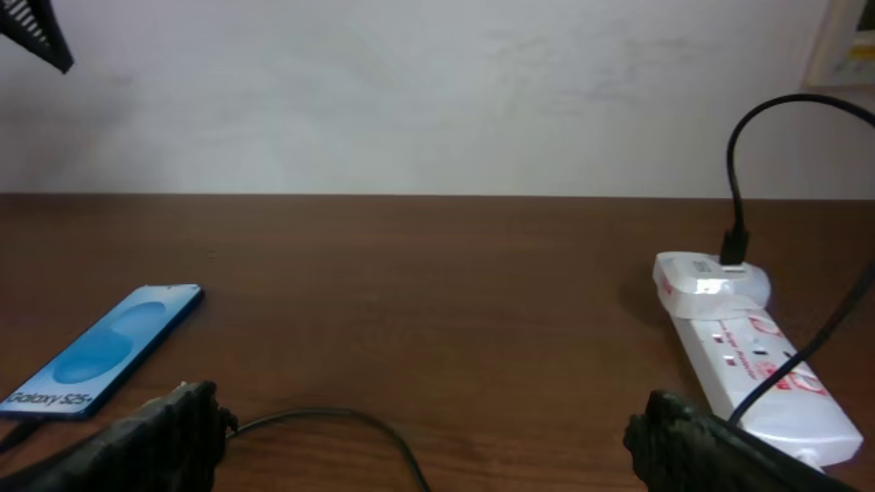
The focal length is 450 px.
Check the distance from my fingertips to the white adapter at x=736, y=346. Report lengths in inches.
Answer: 11.8
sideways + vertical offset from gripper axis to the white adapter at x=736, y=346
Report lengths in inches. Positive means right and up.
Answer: [8.2, -4.7]
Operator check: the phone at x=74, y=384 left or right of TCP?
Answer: left
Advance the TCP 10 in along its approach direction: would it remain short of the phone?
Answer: Nope.
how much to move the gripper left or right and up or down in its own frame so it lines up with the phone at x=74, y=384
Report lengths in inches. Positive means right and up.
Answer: [-10.7, -6.4]
